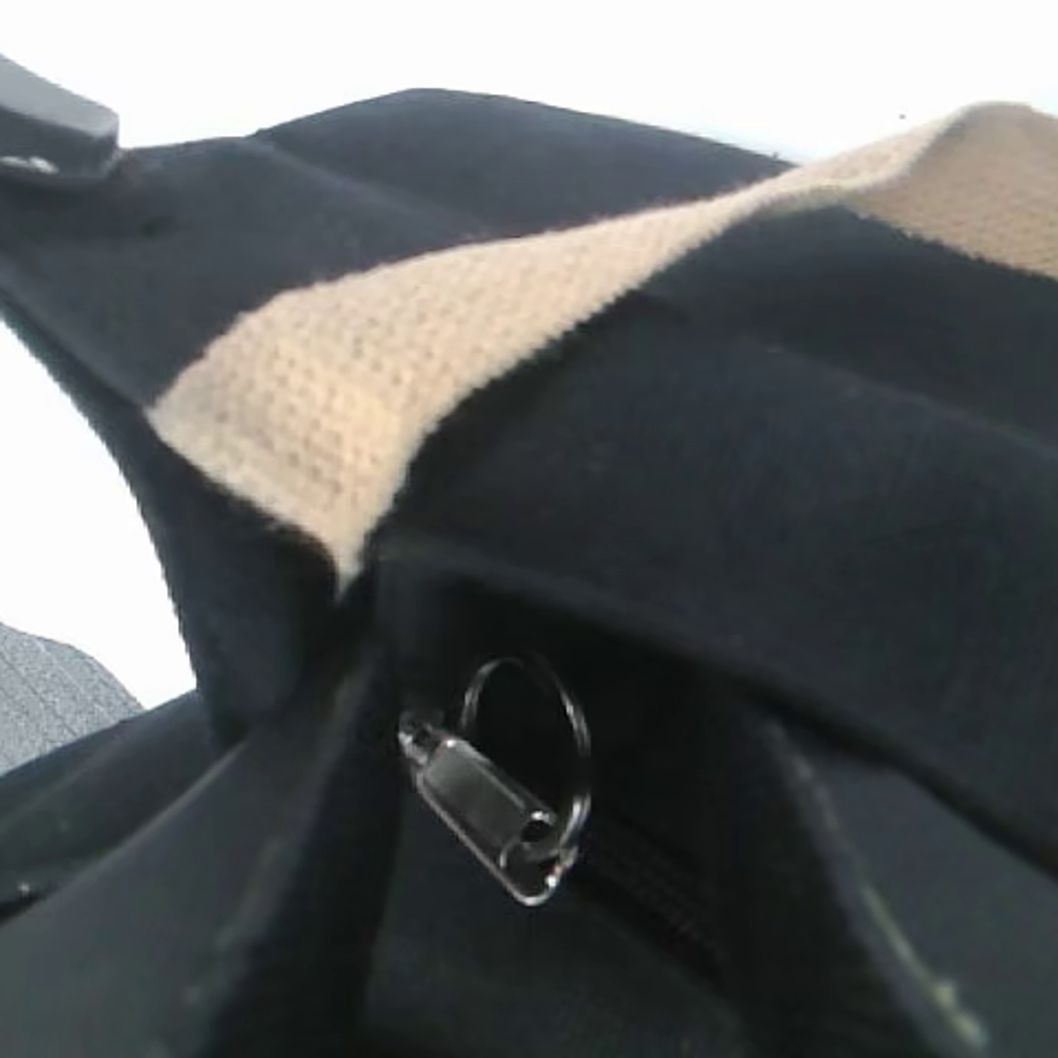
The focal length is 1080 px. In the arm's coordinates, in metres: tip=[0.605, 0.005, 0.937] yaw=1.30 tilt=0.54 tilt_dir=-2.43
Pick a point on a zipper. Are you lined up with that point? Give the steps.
Zipper: at (514, 805)
Spot straight below the gripper: (549, 715)
Error right in the picture ≈ 0.002 m
Error up in the picture ≈ -0.006 m
Picture right, in the arm's axes = (cos(yaw), sin(yaw)) = (cos(1.30), sin(1.30)) = (0.267, 0.964)
Picture up, in the arm's axes = (-sin(yaw), cos(yaw)) = (-0.964, 0.267)
Move = error right × picture right + error up × picture up = 0.002 × (0.267, 0.964) + (-0.006) × (-0.964, 0.267) = (0.006, 0.000) m
Target = tip + move = (0.605, 0.005) + (0.006, 0.000) = (0.611, 0.005) m
Distance to move = √(0.006² + 0.000²) = 0.006 m
Lined up (within 0.02 m)? 0.006 < 0.02, so yes
